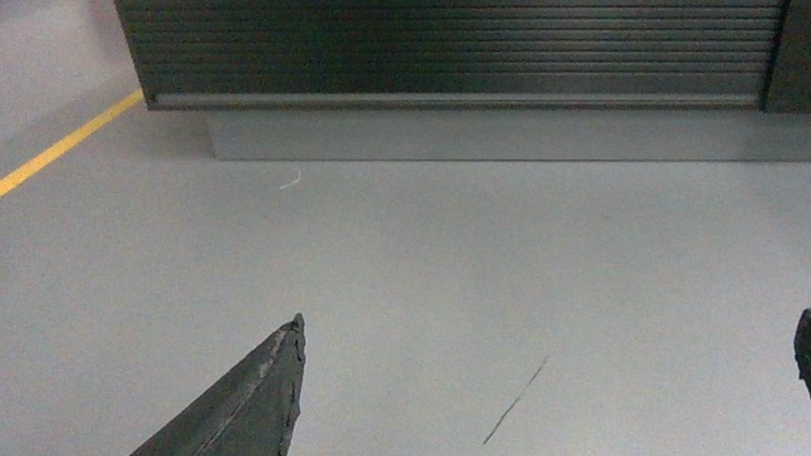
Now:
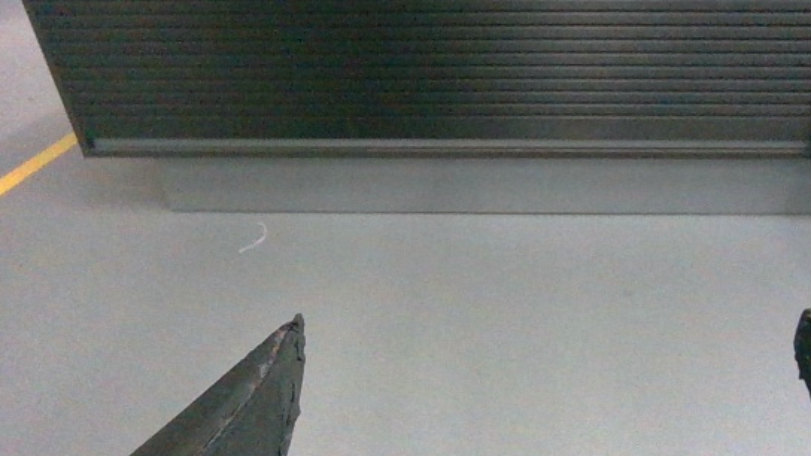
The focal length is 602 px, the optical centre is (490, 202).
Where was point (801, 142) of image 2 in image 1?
[751, 95]
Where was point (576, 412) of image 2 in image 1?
[559, 299]
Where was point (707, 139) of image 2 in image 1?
[671, 92]
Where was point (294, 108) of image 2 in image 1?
[323, 67]
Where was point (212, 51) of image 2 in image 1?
[255, 18]
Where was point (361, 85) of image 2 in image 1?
[380, 47]
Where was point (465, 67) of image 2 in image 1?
[468, 31]
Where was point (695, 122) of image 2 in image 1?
[661, 78]
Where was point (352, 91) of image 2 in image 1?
[373, 52]
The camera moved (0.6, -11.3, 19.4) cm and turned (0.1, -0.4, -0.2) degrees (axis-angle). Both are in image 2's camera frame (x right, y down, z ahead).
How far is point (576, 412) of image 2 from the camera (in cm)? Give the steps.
Match in image 1: (559, 299)
Lens distortion: small
With the camera's turn undone = (559, 299) rotated by (-0.1, 0.4, 0.2) degrees = (563, 300)
Disparity in y = 300 - 412 = -112 px
Pixels from centre = 300 - 202 = 98 px
Depth = (focal length × move down - pixels from centre × move ahead) / disparity = (602 × (-11.3) - 98 × 19.4) / (-112) = (-6802.6 - 1901.2) / (-112) = -8703.8 / (-112) = 77.7 cm
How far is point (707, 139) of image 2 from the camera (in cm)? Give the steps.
Match in image 1: (671, 92)
Lens distortion: small
With the camera's turn undone = (671, 92) rotated by (-0.1, 0.4, 0.2) degrees = (676, 93)
Disparity in y = 93 - 139 = -46 px
Pixels from centre = 93 - 202 = -109 px
Depth = (focal length × move down - pixels from centre × move ahead) / disparity = (602 × (-11.3) - (-109) × 19.4) / (-46) = (-6802.6 - (-2114.6)) / (-46) = -4688 / (-46) = 101.9 cm
